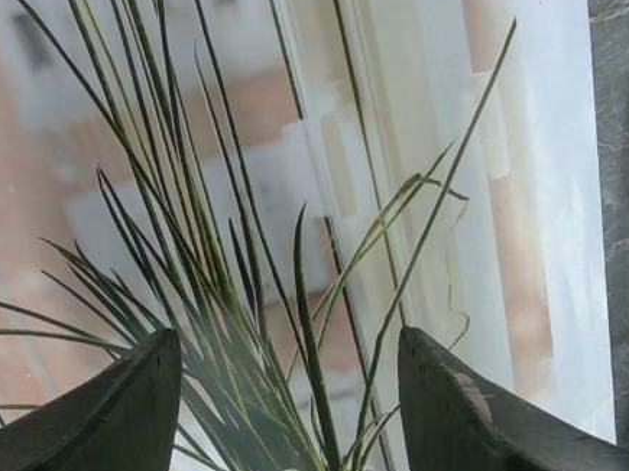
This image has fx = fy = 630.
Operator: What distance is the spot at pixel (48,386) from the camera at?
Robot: That's 16.4 cm.
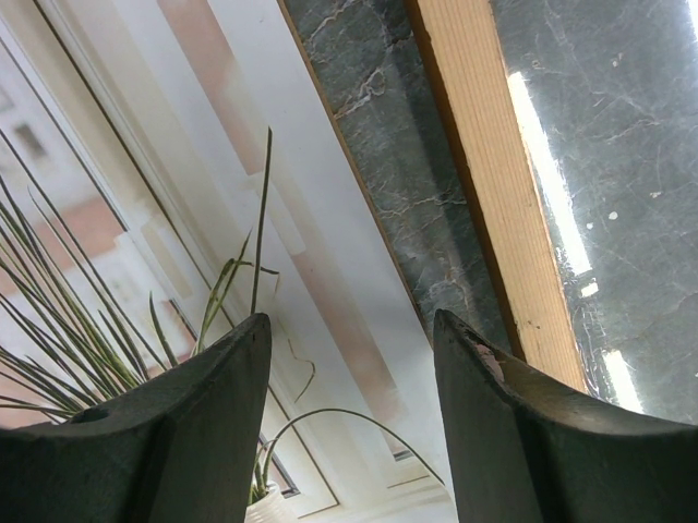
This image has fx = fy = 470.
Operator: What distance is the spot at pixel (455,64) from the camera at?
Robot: That's 11.4 cm.
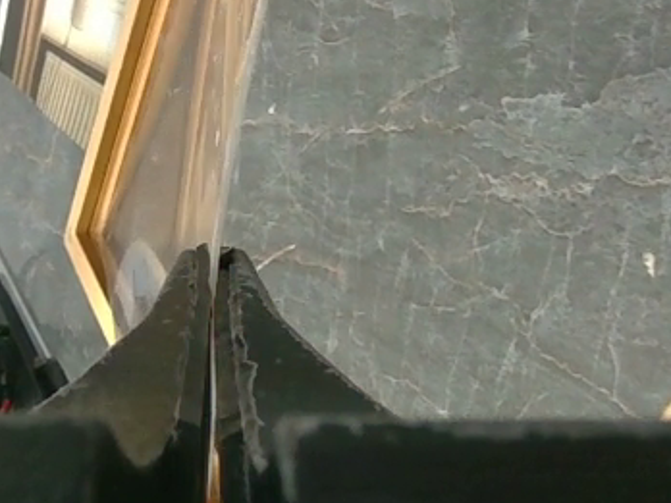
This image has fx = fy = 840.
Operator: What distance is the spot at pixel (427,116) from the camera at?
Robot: That's 25.6 cm.
